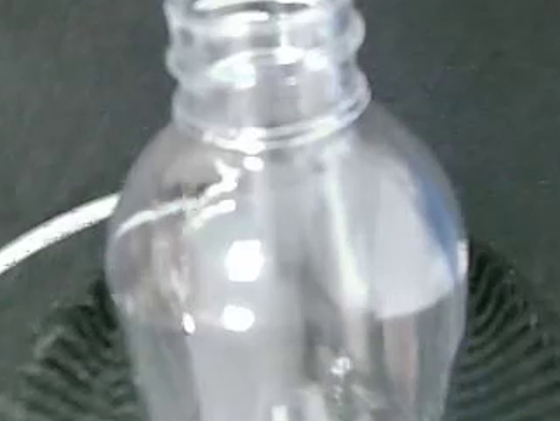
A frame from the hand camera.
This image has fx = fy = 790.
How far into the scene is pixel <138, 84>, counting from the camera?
19.9 cm
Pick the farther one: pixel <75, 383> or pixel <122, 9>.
Pixel <122, 9>
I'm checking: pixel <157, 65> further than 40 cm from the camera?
No
